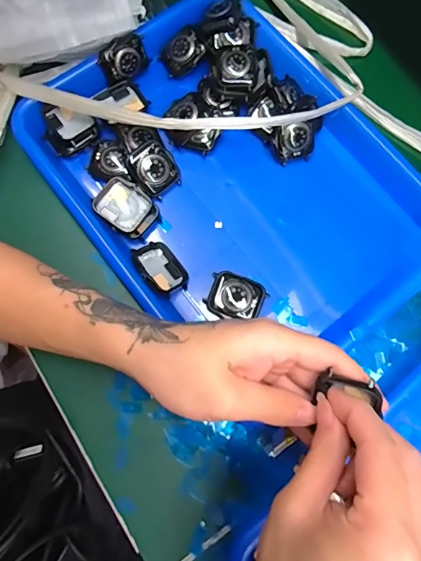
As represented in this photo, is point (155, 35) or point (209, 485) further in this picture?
point (155, 35)

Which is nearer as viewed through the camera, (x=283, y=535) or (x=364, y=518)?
(x=364, y=518)

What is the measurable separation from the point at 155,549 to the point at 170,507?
0.029 m

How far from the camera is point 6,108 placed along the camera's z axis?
341 mm

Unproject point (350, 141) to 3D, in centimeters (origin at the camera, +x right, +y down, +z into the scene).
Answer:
(12.8, -12.8, 36.4)

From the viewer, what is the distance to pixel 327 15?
403mm

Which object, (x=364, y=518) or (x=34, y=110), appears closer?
(x=364, y=518)

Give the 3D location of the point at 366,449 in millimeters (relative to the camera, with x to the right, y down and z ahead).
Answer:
(74, 78, 203)

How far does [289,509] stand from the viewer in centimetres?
21.5

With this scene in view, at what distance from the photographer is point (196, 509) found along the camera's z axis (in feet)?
1.058

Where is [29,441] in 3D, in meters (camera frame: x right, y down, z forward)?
(-0.179, 0.156, 0.420)

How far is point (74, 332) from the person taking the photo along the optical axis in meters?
0.258

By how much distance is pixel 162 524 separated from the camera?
1.047ft

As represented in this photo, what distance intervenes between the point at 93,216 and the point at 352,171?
0.764 ft

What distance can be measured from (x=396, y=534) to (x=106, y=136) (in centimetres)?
34.2

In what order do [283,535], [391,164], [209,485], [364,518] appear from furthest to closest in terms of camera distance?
[391,164] > [209,485] > [283,535] > [364,518]

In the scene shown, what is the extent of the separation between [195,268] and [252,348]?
131 mm

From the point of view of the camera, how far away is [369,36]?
0.393 meters

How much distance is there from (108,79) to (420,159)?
301 mm

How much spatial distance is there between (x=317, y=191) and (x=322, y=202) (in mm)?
11

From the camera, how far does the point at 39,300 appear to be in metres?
0.267

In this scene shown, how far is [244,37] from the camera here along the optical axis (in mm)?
355

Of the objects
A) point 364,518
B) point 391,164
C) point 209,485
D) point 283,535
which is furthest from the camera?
point 391,164
